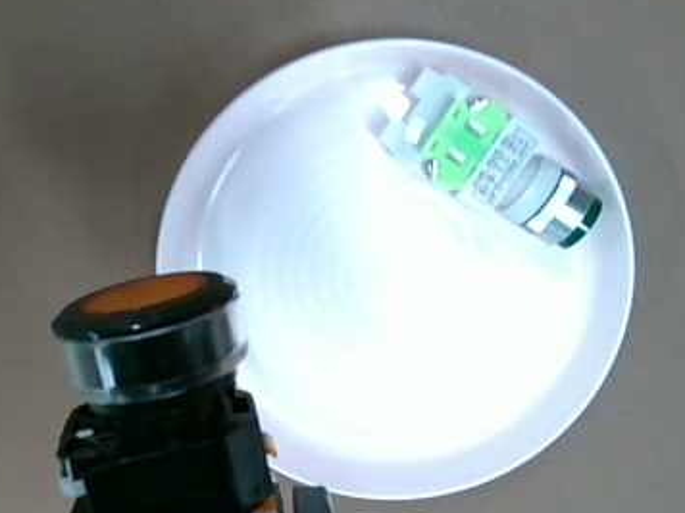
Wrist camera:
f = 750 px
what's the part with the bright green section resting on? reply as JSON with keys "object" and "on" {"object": "part with green section", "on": "plate"}
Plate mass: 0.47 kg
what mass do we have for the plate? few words 0.47 kg
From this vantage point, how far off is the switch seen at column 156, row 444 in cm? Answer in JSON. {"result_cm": 12.7}
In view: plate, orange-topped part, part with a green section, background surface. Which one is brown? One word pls Surface
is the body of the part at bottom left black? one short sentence Yes, its body is black.
